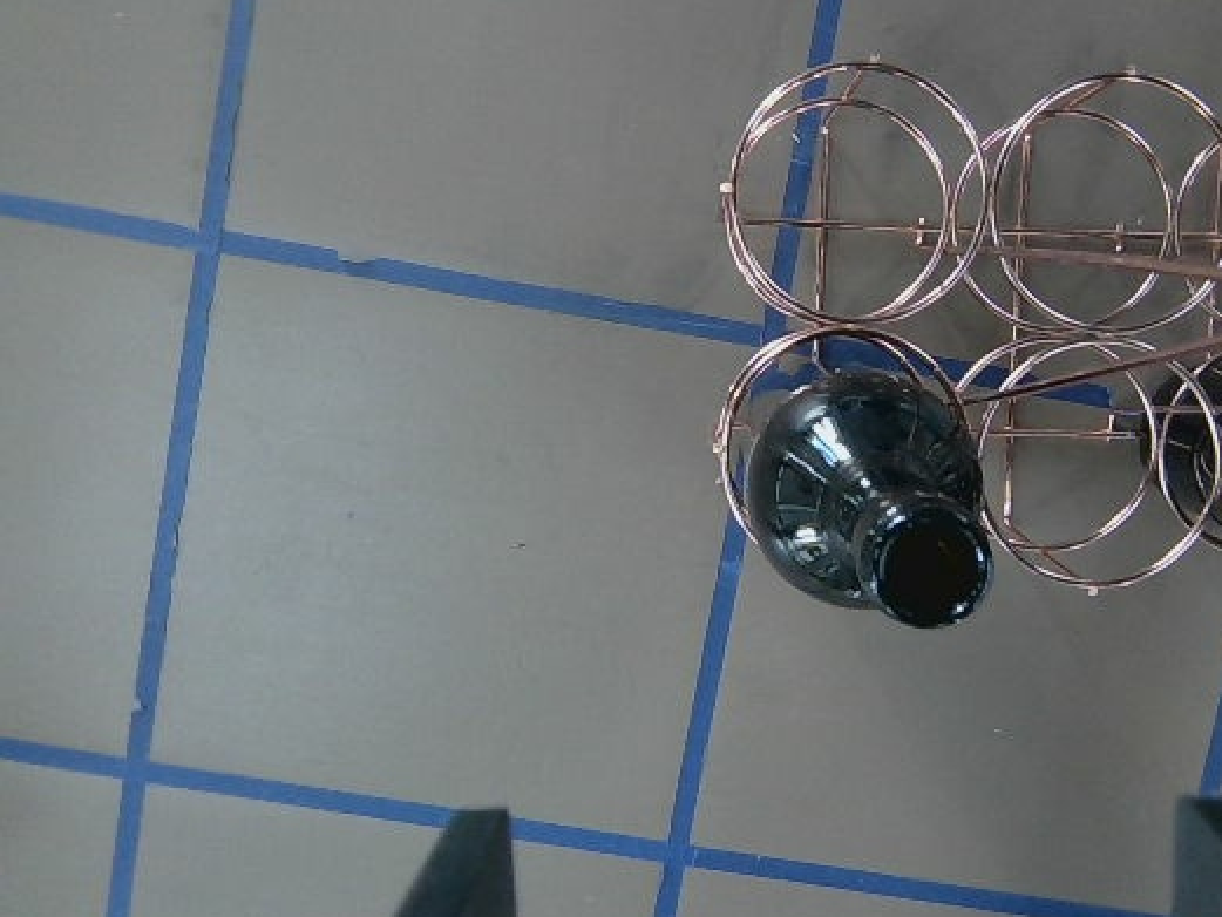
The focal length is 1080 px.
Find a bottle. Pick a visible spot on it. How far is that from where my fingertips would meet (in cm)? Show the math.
Where the fingertips would meet: pixel (837, 825), depth ≈ 16.0 cm
Bottle: pixel (861, 477), depth ≈ 29.4 cm
Forward = object depth - fingertip depth = 29.4 - 16.0 = 13.4 cm
Right of the fingertips ≈ 1.6 cm
Down from the fingertips ≈ -4.4 cm
Total distance = sqrt(forward^2 + right^2 + down^2) = sqrt(13.4^2 + 1.6^2 + (-4.4)^2) = 14.2 cm
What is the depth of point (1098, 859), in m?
0.499
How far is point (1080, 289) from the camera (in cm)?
47.7
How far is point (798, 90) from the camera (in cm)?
46.3
